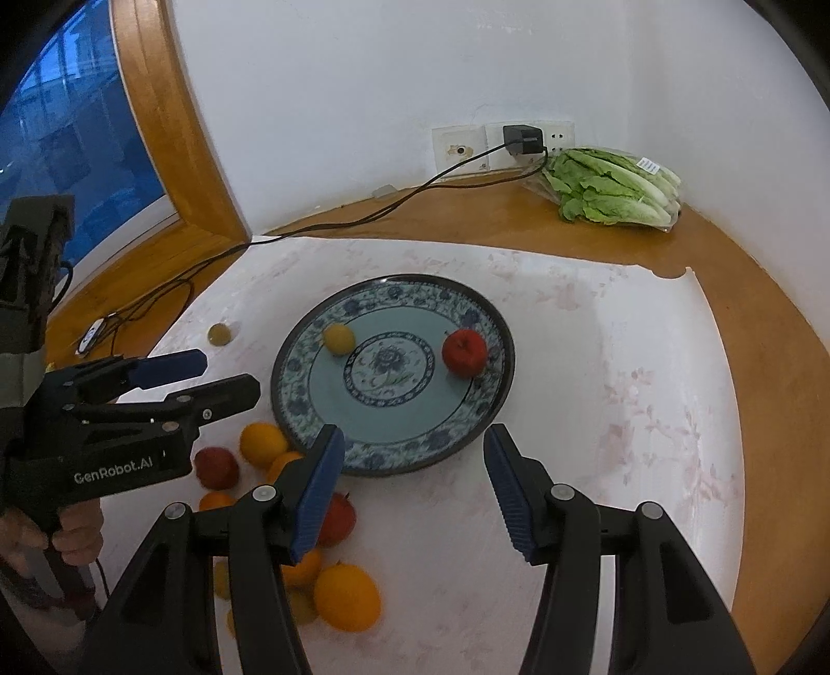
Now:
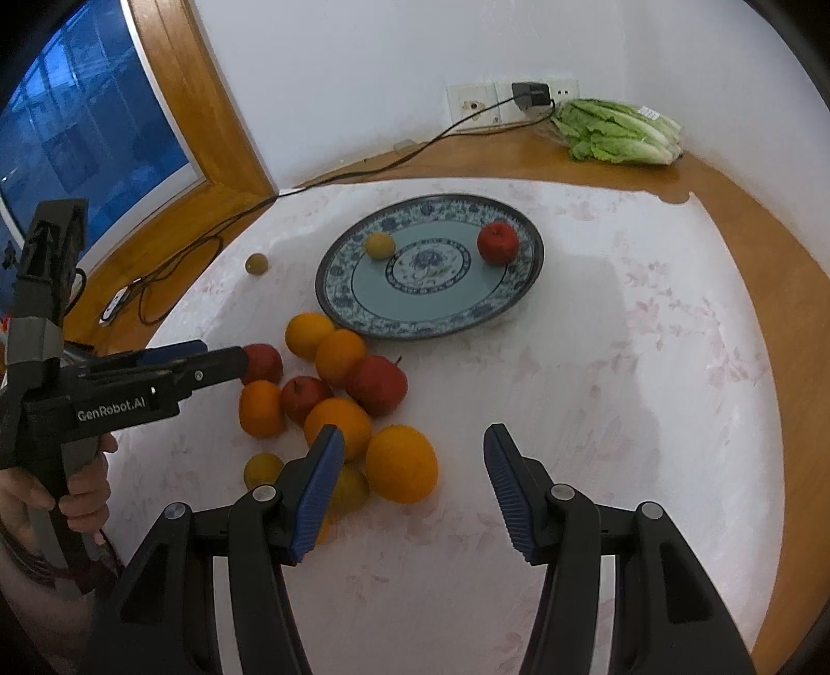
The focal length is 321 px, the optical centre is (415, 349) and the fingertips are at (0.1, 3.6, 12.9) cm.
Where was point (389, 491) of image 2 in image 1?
[335, 618]
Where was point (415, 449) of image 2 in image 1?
[360, 584]
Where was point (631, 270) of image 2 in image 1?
[611, 381]
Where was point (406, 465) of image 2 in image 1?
[352, 596]
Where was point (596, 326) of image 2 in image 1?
[563, 454]
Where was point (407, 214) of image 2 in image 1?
[373, 296]
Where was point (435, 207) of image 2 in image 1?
[404, 289]
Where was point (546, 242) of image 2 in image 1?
[520, 345]
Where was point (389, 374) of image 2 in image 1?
[338, 506]
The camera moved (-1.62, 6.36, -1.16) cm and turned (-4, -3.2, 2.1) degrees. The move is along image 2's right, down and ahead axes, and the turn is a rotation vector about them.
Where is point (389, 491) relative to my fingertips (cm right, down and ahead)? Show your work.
In image 1: (335, 618)
Lens distortion: too large to triangulate
Depth ≈ 13.1 cm
Right of the camera ≈ -1.1 cm
Down from the camera ≈ 6.3 cm
Offset = (right, down, depth) − fingertips = (-1.1, 6.3, 13.1) − (0.1, 3.6, 12.9) = (-1.2, 2.7, 0.2) cm
Between the fingers? no
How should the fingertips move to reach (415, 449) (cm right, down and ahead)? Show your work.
In image 1: (360, 584)
Lens distortion: too large to triangulate
Depth ≈ 13.8 cm
Right of the camera = (x − centre x) × depth ÷ focal length = (415 − 415) × 13.8 ÷ 321 = 0.0 cm
Down from the camera = (y − centre y) × depth ÷ focal length = (449 − 349) × 13.8 ÷ 321 = 4.3 cm
Offset = (right, down, depth) − fingertips = (0.0, 4.3, 13.8) − (0.1, 3.6, 12.9) = (-0.1, 0.7, 0.9) cm
Between the fingers? maybe
